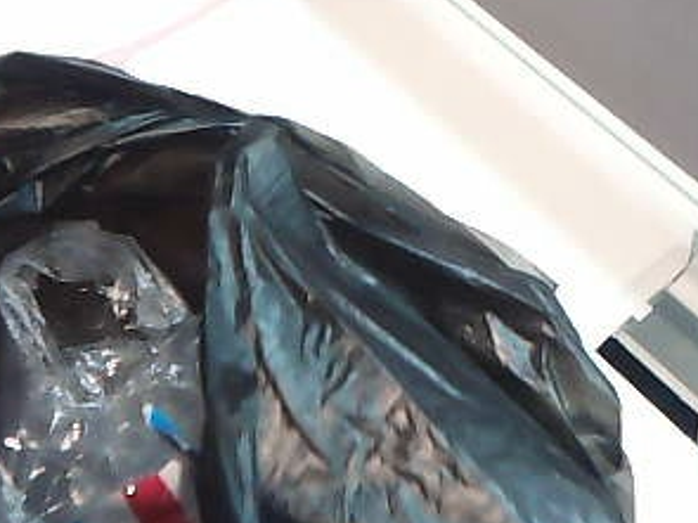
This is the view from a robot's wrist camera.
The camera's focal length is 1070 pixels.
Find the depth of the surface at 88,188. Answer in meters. 0.266 m
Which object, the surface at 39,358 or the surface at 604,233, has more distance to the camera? the surface at 604,233
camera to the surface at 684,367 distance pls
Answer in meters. 0.591 m
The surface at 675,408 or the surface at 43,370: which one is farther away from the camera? the surface at 675,408
